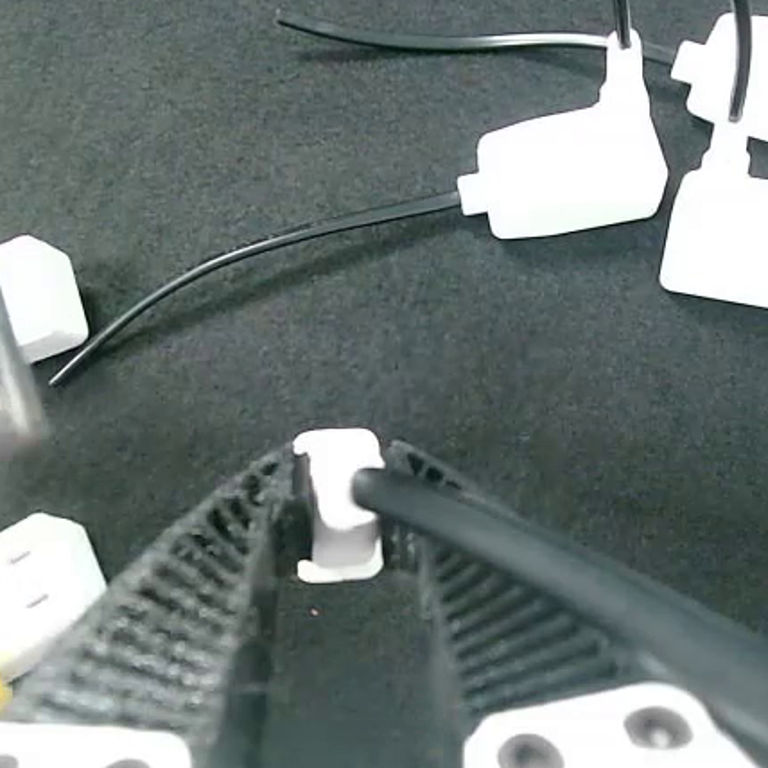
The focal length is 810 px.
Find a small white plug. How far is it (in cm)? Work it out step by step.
Location: (334, 526)
Opposite edges: (337, 430), (341, 580)
Size in the image = sqrt((341 - 337)^2 + (580 - 430)^2) = 150 px
Actual size: about 2.4 cm
Distance from the camera = focal length * actual size / size in the image = 810 * 2.4 / 150 = 13.0 cm
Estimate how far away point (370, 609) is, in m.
0.200
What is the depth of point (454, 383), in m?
0.220
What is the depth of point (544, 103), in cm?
25.3
